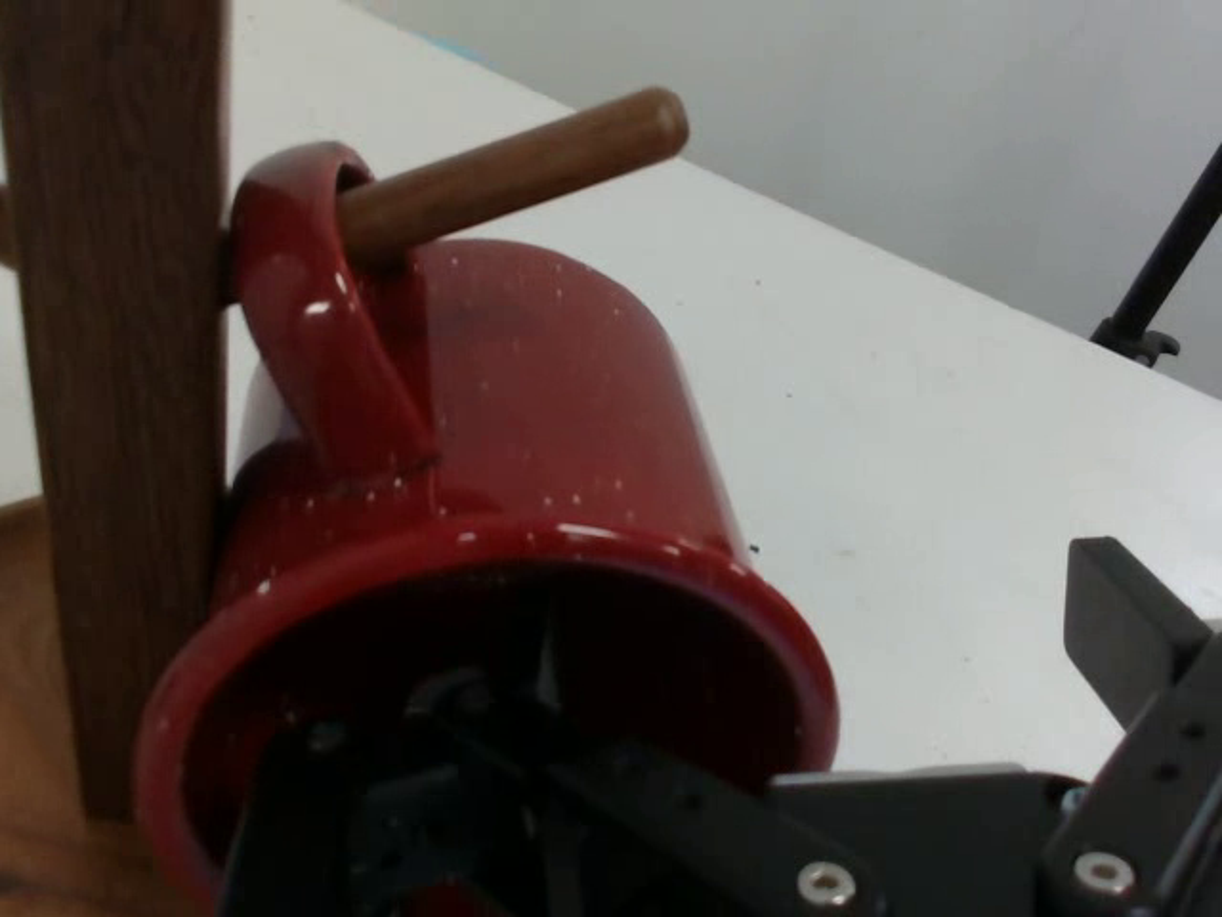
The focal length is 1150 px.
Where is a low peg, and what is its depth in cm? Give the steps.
Pixel: (518, 163)
Endpoints: (342, 234), (685, 118)
Span in the image = √((685 − 342)² + (234 − 118)²) = 362 px
Actual span ≈ 4.7 cm
Distance = focal length × actual span ÷ span in the image = 1150 × 4.7 ÷ 362 = 14.9 cm
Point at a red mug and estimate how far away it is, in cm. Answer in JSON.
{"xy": [554, 421], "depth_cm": 16.2}
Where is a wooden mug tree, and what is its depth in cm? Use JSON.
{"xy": [115, 381], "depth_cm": 15.1}
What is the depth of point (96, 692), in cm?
19.3
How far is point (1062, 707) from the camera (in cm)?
32.4
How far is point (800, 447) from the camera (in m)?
0.384
